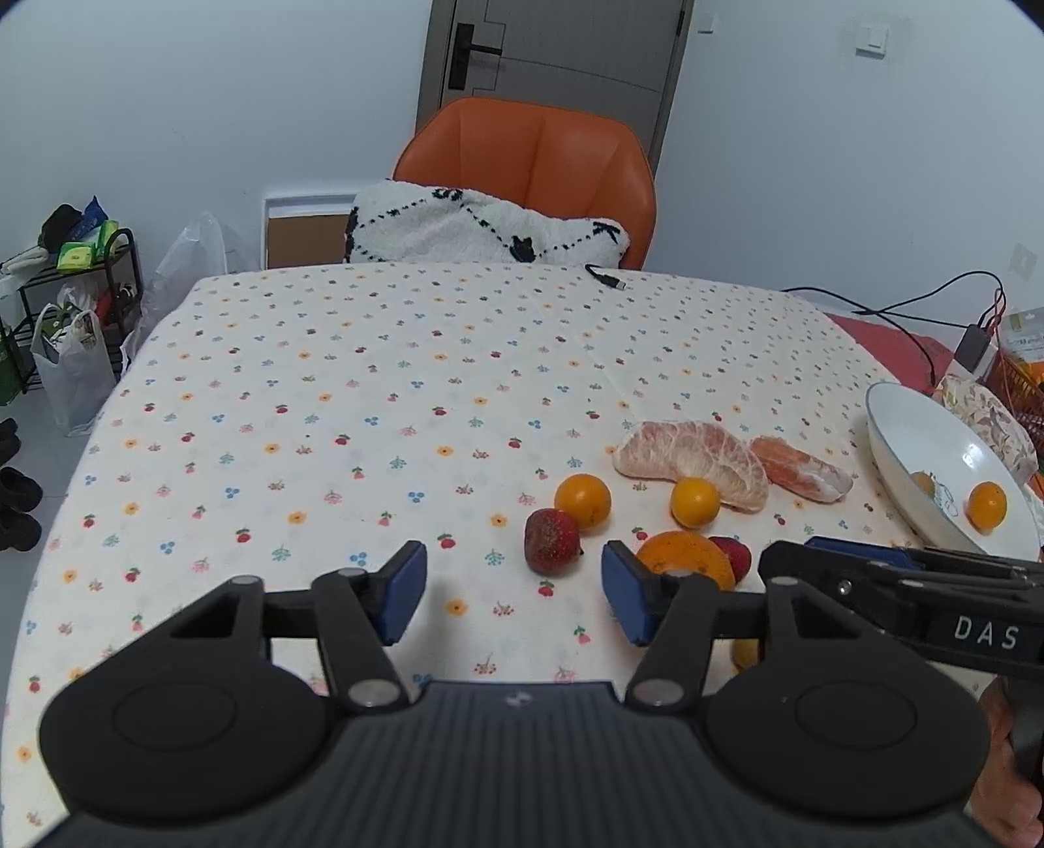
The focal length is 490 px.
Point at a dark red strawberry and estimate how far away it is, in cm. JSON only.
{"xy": [552, 540], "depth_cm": 18.5}
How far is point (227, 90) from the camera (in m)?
1.006
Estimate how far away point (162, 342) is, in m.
0.276
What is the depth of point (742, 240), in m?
1.234
